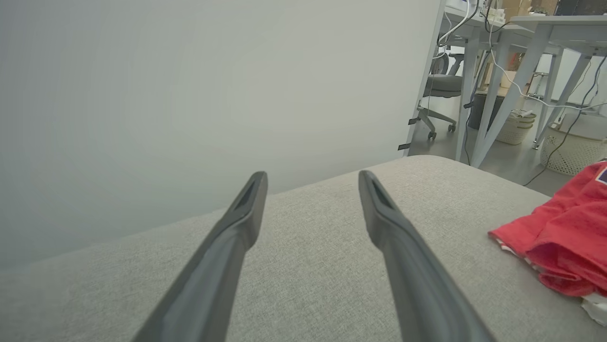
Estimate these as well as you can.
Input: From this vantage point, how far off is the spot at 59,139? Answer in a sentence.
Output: The camera is 0.373 m from the spot at 59,139.
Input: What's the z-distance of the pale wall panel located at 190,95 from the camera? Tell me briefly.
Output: 0.436 m from the camera.
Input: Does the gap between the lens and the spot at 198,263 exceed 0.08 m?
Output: No
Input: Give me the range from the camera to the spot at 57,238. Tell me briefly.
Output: Close to 0.428 m.
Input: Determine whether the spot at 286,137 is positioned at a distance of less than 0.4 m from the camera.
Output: No
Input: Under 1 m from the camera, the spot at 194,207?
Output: Yes
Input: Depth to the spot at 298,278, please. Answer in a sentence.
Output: It's about 0.233 m away.
